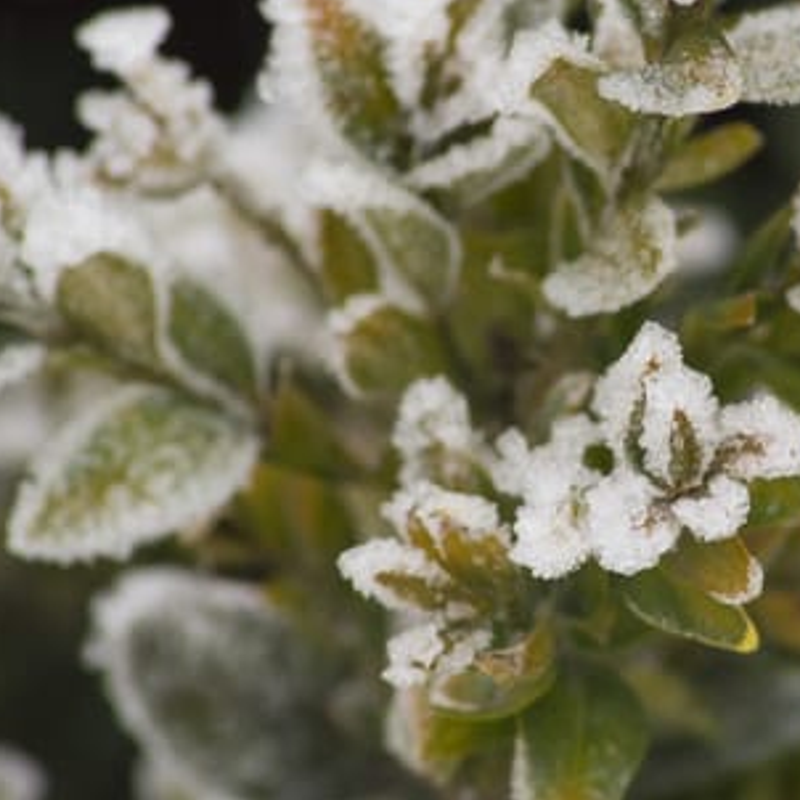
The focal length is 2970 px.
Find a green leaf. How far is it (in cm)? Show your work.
Location: (223, 690)
Endpoints: (107, 594), (353, 790)
Apparent size = √((353 - 107)² + (790 - 594)²) = 315 px
Actual size ≈ 2.1 cm
Distance from the camera = focal length × actual size / apparent size = 2970 × 2.1 / 315 = 19.8 cm
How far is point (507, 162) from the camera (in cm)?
17.1
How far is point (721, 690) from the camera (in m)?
0.201
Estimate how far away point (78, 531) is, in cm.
16.9
